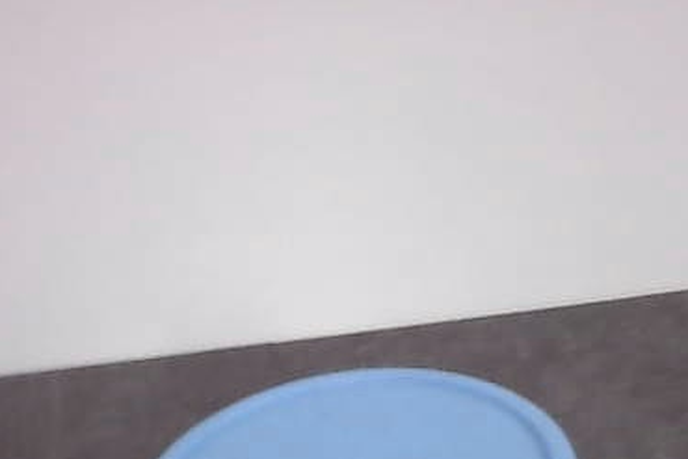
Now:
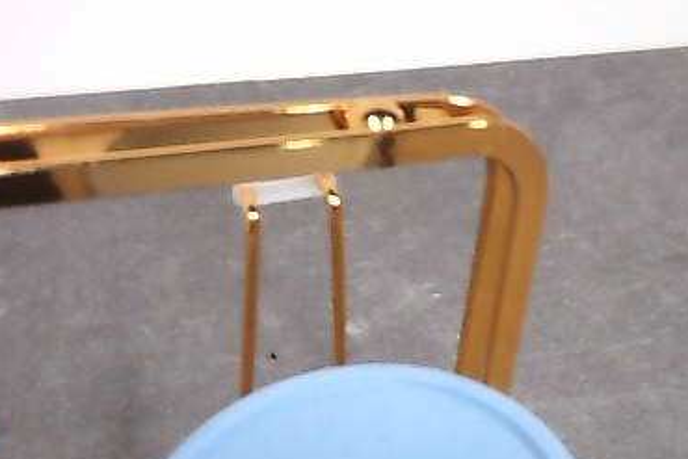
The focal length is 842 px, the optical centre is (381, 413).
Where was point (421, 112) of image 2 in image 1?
moved
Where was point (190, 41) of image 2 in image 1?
[218, 316]
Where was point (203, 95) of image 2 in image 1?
[228, 359]
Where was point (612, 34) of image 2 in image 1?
[579, 290]
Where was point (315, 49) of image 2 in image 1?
[324, 315]
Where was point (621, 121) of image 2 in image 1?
[592, 372]
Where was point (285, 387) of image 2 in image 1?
moved
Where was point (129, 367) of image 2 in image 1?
out of view
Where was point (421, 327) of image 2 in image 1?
out of view
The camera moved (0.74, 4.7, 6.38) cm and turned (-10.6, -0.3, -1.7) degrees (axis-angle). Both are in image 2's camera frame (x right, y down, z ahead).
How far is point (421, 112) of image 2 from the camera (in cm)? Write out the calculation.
Same point in image 1: it moved, so can't triangulate
Depth ≈ 11.9 cm
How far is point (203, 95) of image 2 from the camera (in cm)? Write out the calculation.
Same point in image 1: (228, 359)
Lens distortion: small
Without the rotation = (228, 359) rotated by (10.6, 0.3, 1.7) degrees = (232, 194)
Disparity in y = 194 - 95 = 99 px
Pixels from centre = 194 - 413 = -219 px
Depth = (focal length · move down - pixels from centre · move ahead) / disparity = (842 · 4.7 - (-219) · 6.38) / 99 = (3957.4 - (-1397.22)) / 99 = 5354.62 / 99 = 54.1 cm
